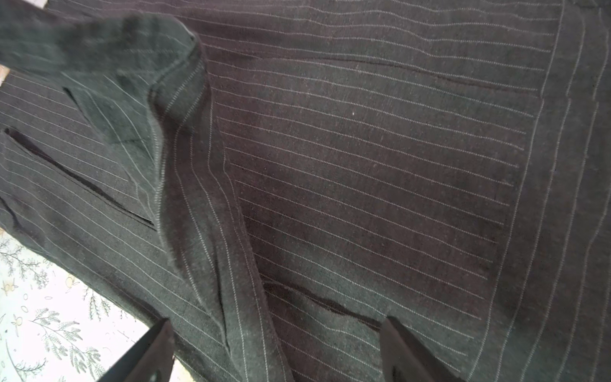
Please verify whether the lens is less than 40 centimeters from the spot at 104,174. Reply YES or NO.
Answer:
YES
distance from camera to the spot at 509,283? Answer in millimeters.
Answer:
Close to 173 millimeters.
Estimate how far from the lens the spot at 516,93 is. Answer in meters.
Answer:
Its depth is about 0.186 meters.
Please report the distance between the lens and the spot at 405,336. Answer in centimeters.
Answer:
8.4 centimeters.
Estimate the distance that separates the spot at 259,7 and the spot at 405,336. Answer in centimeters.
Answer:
Just about 26.3 centimeters.
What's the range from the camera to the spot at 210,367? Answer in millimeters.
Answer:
Depth: 197 millimeters.
